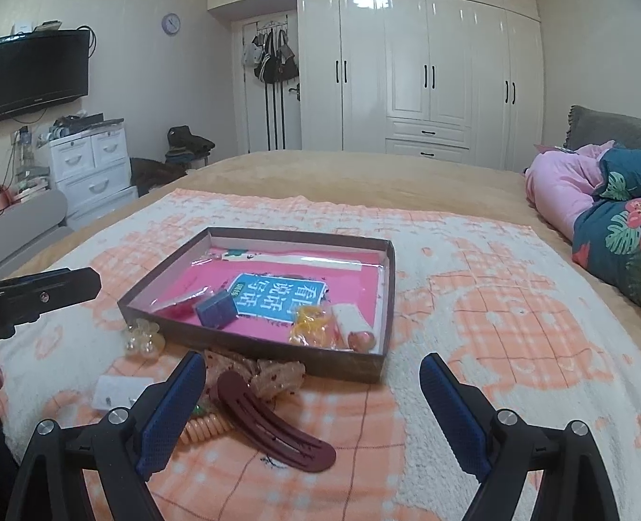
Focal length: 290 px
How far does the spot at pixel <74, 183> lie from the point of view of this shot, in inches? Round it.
42 inches

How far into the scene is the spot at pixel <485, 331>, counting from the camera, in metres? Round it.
0.29 metres

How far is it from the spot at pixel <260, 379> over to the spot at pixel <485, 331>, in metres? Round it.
0.25 metres

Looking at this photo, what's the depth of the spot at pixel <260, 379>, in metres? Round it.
0.20 metres

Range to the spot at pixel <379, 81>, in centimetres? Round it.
225 centimetres

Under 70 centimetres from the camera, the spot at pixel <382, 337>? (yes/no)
yes

